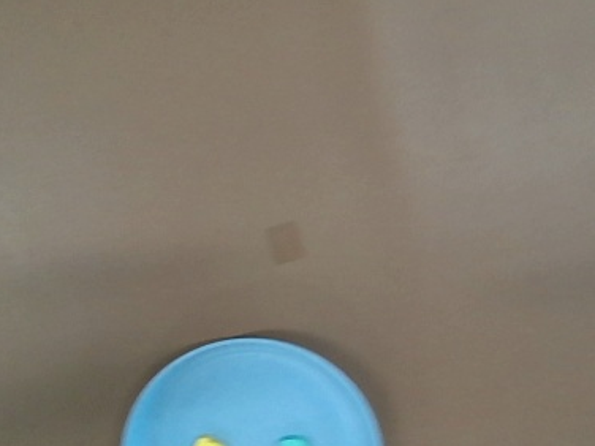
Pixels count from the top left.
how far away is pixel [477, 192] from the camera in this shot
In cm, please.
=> 47.0
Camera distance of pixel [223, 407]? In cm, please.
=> 47.7
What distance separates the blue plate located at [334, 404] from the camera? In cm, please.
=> 47.2
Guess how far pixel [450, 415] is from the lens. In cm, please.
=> 48.0
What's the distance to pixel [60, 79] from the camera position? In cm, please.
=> 46.9
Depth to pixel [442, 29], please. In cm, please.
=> 46.3
